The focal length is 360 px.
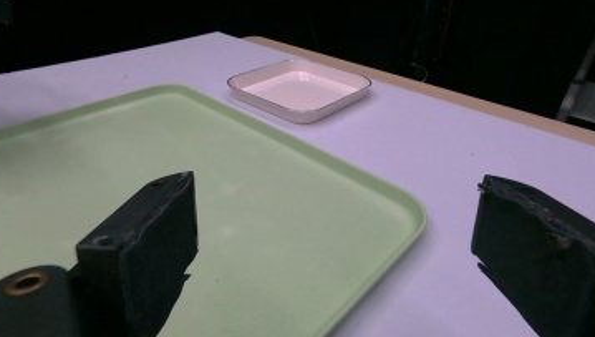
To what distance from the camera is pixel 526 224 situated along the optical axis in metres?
0.07

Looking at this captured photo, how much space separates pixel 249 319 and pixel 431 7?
177.3 centimetres

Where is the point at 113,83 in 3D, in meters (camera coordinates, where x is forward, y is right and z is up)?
(0.506, -0.260, 0.120)

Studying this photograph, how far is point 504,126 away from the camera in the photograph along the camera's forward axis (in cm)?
41.4

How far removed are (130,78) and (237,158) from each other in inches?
11.26

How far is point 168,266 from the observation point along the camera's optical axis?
3.17 inches

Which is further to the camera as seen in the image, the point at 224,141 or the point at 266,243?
the point at 224,141

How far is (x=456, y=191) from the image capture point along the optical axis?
1.028ft

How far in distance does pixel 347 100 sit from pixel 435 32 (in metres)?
1.50

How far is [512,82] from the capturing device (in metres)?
1.56

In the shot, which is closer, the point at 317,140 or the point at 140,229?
the point at 140,229

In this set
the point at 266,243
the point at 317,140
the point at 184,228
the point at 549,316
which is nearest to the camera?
the point at 549,316

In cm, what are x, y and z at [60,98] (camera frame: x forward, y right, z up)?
(46.6, -30.9, 9.1)

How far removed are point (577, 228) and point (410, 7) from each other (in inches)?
72.71

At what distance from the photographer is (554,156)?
36.0 centimetres

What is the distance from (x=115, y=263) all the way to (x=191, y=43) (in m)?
0.69

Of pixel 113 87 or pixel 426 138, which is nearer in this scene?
pixel 426 138

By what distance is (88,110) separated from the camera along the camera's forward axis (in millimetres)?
417

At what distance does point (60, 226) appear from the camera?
0.27 meters

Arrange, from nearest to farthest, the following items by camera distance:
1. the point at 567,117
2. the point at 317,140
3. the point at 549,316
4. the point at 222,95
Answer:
the point at 549,316
the point at 317,140
the point at 222,95
the point at 567,117

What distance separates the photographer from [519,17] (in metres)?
1.45

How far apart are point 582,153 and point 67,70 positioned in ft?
2.24

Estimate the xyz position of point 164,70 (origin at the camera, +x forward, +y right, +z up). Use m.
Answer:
(0.556, -0.205, 0.152)
